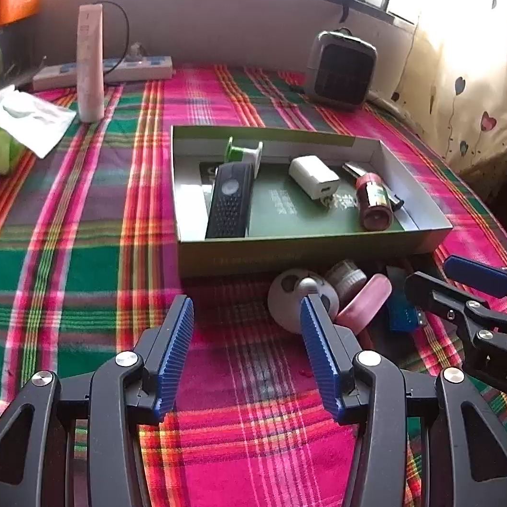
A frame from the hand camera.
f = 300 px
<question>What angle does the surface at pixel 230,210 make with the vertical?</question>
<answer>75 degrees.</answer>
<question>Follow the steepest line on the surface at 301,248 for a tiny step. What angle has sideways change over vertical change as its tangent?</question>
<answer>1 degree.</answer>
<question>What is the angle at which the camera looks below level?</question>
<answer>49 degrees.</answer>
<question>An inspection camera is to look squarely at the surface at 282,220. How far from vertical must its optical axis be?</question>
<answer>1 degree.</answer>
